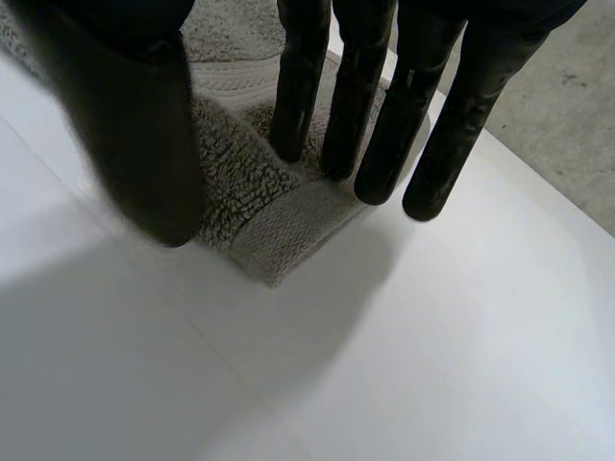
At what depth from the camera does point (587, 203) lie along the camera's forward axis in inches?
19.90

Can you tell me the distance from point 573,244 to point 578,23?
27.1 centimetres

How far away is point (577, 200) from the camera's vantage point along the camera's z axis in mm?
510

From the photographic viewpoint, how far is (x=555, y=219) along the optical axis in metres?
0.424

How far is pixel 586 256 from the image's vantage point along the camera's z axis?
0.386 m

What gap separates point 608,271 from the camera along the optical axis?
0.387 metres

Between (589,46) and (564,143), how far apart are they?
4.55 inches

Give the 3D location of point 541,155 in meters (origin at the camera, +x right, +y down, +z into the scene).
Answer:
(0.324, -0.099, 0.513)

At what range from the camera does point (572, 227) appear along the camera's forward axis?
1.429 ft

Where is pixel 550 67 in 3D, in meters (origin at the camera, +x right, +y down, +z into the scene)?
(0.312, -0.203, 0.475)

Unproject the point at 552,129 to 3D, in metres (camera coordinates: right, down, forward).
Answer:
(0.328, -0.130, 0.497)

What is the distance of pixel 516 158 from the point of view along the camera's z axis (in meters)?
0.502

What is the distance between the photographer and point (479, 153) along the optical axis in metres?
0.453

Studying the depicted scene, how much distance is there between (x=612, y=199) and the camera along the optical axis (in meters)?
0.489
